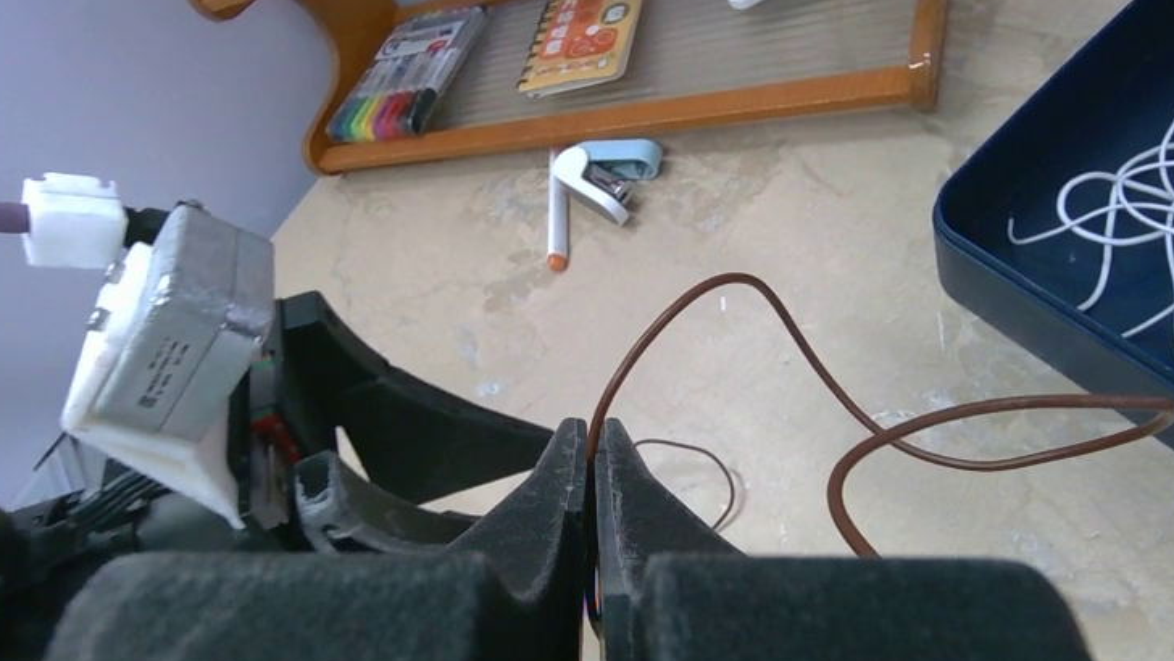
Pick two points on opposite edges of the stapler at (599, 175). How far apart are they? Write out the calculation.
Real span ≈ 4.8 cm
Opposite edges: (583, 201), (623, 140)
Span in pixels = √((623 − 583)² + (201 − 140)²) = 73 px
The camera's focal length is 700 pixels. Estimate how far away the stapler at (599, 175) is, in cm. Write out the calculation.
Depth = focal length × real span / span in pixels = 700 × 4.8 / 73 = 46.0 cm
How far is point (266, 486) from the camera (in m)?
0.186
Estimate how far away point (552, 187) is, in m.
0.480
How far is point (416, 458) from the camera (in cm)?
27.2
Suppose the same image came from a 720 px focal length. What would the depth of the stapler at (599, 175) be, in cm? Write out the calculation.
Depth = focal length × real span / span in pixels = 720 × 4.8 / 73 = 47.3 cm
